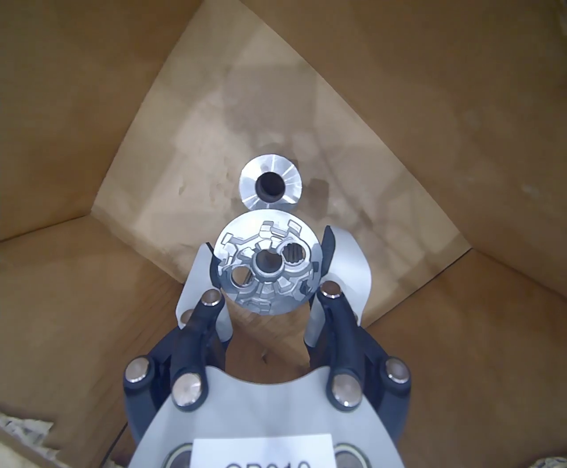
What's the camera's distance to the machined metal disc near 265,271 in inches? Just the number.
4.3
I'd like the distance from the camera to the open cardboard box near 88,111. (Unit: inches) Just the number.
5.0
how far away is the flanged metal bushing near 271,185 from the camera in this shot
(Unit: inches) Just the number.
5.5
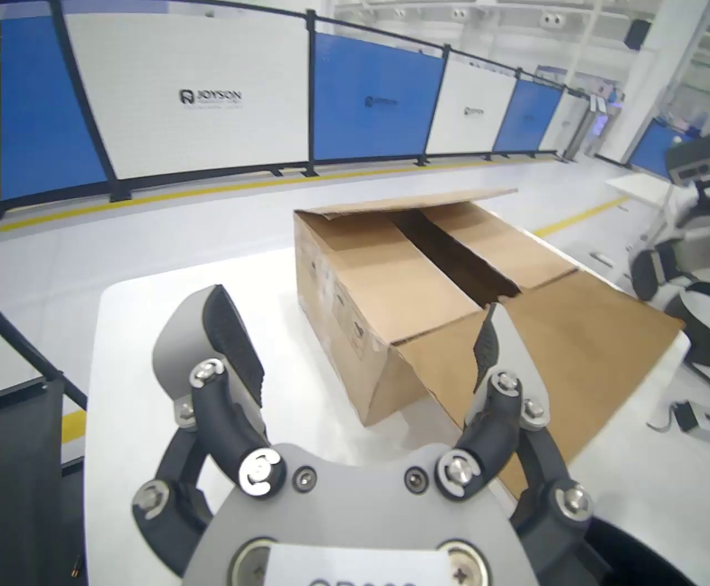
What's the camera's distance to the box near 400,277 in inches? Just the number.
10.7
I'd like the distance from the camera to point 520,417. (Unit: inches) Just the number.
3.1
how far away is point 349,363 from the camera in this shot
(Unit: inches) Just the number.
11.6
